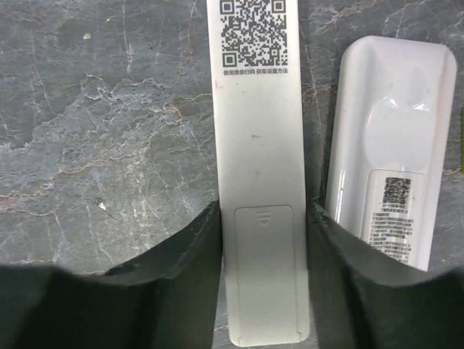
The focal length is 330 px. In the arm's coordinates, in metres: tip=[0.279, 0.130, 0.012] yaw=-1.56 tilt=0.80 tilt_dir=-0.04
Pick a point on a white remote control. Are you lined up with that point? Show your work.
White remote control: pixel (253, 21)
Spot straight below the gripper: (265, 207)
Offset right in the picture ≈ -0.005 m
Offset up in the picture ≈ 0.076 m
Picture right, in the arm's axes = (cos(yaw), sin(yaw)) = (cos(-1.56), sin(-1.56)) = (0.011, -1.000)
Picture up, in the arm's axes = (-sin(yaw), cos(yaw)) = (1.000, 0.011)
Move = offset right × picture right + offset up × picture up = -0.005 × (0.011, -1.000) + 0.076 × (1.000, 0.011) = (0.076, 0.006) m
Goal = tip + move = (0.279, 0.130) + (0.076, 0.006) = (0.355, 0.136) m
Distance to move = √(0.076² + 0.006²) = 0.076 m
Lined up (within 0.02 m)? 0.076 ≥ 0.02, so no
